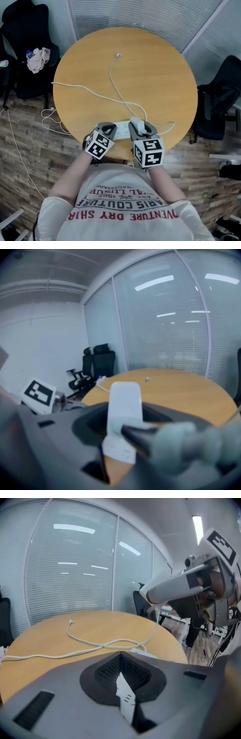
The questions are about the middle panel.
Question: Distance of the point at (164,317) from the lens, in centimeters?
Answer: 57.8 cm

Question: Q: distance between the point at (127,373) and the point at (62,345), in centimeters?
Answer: 172.3 cm

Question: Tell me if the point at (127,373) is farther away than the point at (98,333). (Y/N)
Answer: N

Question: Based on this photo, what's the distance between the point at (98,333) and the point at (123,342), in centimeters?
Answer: 68.7 cm

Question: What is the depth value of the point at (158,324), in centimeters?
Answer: 65.2 cm

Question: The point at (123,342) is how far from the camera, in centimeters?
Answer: 103.2 cm

